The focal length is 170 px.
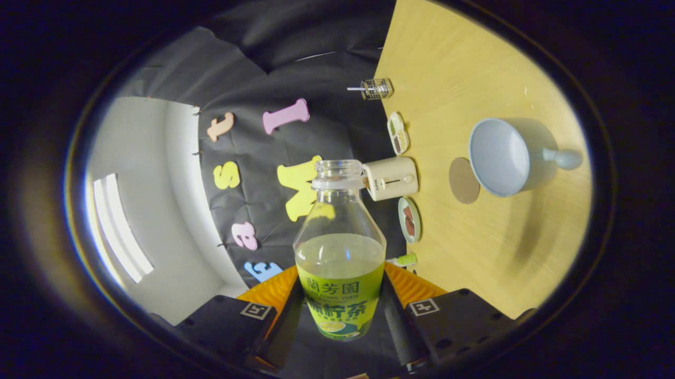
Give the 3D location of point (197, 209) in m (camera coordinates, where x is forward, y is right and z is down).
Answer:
(0.995, -1.183, 0.154)

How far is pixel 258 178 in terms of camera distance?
35.27 inches

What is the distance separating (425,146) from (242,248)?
1285mm

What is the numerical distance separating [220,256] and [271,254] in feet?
2.046

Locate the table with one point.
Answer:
(490, 252)

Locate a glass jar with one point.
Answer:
(376, 89)

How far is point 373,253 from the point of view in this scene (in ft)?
0.323

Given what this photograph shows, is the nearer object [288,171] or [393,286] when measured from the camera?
[393,286]

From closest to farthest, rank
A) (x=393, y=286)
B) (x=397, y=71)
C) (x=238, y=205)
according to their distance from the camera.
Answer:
(x=393, y=286) → (x=397, y=71) → (x=238, y=205)

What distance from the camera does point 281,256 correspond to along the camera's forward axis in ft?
3.203

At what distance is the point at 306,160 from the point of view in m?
0.844

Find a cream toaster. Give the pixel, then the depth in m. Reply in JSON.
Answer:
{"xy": [391, 178], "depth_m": 0.531}

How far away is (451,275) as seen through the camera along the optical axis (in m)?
0.378

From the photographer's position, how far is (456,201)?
0.358m

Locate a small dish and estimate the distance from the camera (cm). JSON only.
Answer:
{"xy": [409, 219], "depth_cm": 64.5}

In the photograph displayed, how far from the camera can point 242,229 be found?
965 millimetres

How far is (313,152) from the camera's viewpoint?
0.829m

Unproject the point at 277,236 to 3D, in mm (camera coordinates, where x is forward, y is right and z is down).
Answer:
(963, -398, 310)

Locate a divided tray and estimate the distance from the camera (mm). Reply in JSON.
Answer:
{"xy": [397, 132], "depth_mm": 592}

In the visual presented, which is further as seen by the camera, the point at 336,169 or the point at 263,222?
the point at 263,222

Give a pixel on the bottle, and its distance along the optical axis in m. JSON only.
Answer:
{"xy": [340, 252], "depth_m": 0.094}

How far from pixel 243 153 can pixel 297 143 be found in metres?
0.371

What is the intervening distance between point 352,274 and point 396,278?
0.039 m
